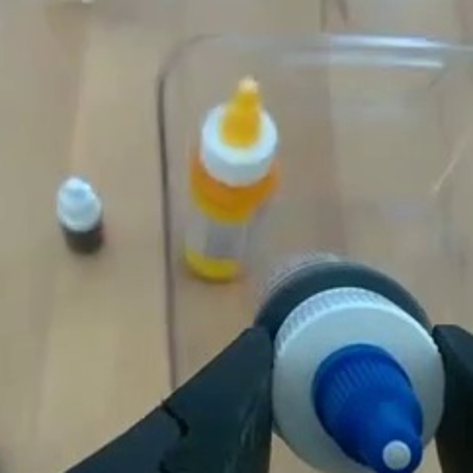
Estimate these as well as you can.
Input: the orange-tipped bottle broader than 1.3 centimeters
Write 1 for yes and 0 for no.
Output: 1
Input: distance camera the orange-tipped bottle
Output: That's 22.4 centimeters.
